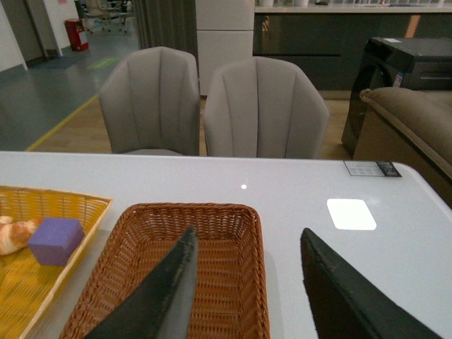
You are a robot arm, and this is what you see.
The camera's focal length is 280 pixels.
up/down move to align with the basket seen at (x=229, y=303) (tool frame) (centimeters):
down by 31.4
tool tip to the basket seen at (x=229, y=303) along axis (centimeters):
19.3
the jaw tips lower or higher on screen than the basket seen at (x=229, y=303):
higher
